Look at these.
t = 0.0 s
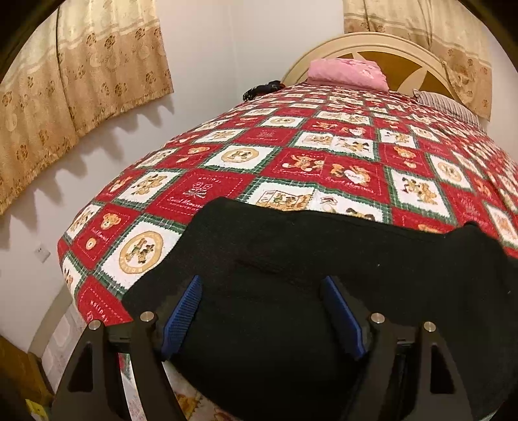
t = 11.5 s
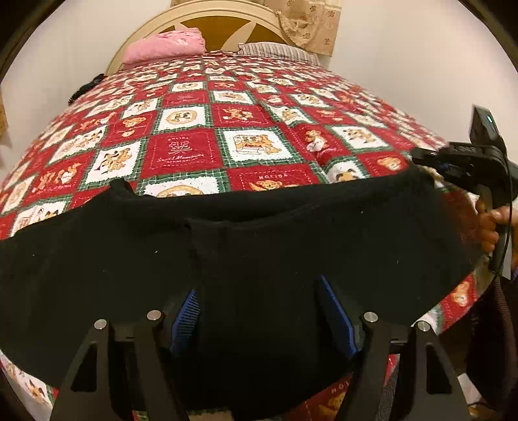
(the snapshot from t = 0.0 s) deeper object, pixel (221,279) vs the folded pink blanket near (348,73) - The folded pink blanket near (348,73)
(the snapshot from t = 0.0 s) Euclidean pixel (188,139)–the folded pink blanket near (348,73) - 1208 mm
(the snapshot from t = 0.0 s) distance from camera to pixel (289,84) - 1480 mm
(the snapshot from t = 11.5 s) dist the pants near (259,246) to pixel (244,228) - 16 mm
